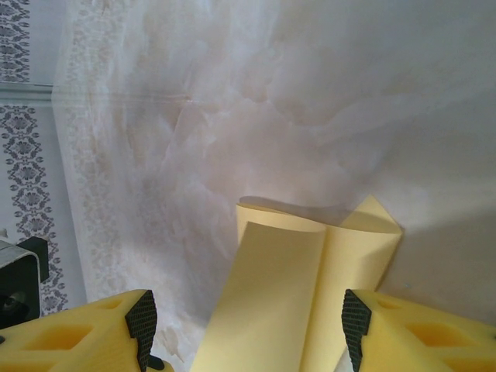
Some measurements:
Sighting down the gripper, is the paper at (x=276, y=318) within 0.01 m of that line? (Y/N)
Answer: N
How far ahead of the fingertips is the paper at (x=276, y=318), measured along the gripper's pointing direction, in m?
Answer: roughly 0.020 m
